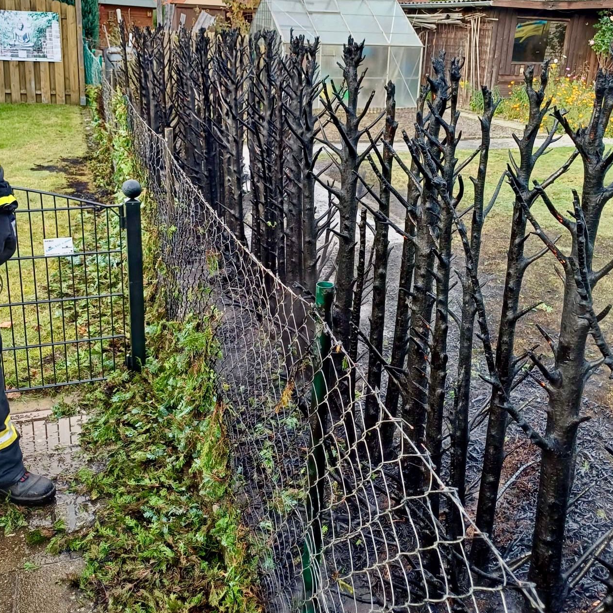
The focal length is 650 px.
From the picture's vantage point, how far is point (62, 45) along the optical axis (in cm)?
1634

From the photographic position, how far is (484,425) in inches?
135

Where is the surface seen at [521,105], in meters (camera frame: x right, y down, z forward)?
(5.54, -5.16, 16.94)

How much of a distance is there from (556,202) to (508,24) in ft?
48.3

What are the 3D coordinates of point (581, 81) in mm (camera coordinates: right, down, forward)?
(7250, -5931, 17325)

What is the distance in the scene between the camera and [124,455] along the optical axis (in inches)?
144

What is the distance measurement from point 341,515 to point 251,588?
448 mm

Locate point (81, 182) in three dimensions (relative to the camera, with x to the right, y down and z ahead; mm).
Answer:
(-3378, -1860, 9846)

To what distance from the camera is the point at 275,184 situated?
434cm

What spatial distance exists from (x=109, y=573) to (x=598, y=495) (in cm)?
217

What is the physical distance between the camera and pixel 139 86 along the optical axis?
8.55m

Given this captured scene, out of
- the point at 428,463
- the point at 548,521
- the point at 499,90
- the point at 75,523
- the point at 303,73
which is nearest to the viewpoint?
the point at 428,463

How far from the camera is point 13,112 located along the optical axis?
15234mm

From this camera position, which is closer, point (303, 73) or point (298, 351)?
point (298, 351)

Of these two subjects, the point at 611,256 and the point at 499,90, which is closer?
the point at 611,256

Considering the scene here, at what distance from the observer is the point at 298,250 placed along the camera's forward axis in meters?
3.91

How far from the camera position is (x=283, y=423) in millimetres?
2657

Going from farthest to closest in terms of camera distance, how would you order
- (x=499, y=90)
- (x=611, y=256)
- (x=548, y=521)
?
1. (x=499, y=90)
2. (x=611, y=256)
3. (x=548, y=521)

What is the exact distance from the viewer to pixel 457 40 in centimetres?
2182

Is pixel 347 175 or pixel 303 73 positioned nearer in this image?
pixel 347 175

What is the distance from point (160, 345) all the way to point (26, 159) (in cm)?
807

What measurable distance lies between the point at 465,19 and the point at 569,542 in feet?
70.6

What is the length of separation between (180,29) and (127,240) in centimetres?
493
